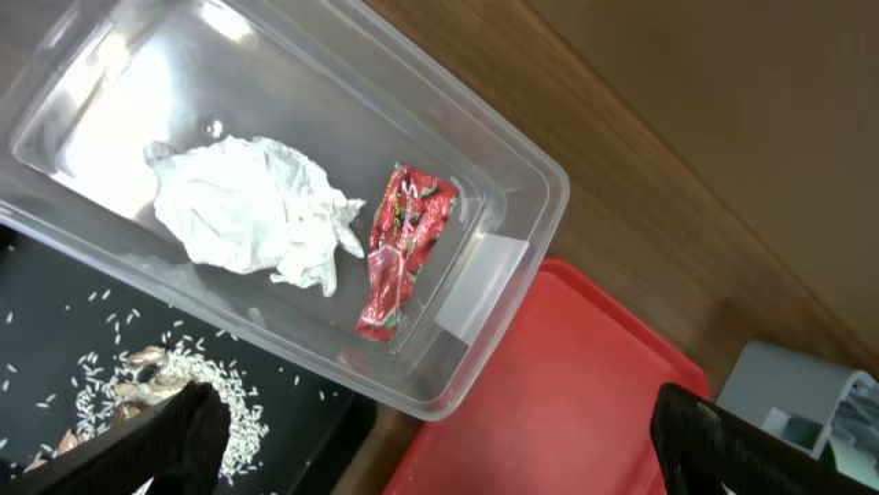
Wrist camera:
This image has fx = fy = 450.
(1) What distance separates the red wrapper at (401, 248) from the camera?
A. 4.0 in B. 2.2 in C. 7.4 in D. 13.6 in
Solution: D.
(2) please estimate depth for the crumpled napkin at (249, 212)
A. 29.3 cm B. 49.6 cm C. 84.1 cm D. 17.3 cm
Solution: A.
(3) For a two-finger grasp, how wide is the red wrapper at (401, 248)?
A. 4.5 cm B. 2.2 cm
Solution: A.
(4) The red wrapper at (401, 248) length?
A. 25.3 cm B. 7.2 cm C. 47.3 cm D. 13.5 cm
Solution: D.
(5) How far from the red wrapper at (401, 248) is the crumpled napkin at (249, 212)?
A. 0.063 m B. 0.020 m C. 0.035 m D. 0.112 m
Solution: D.
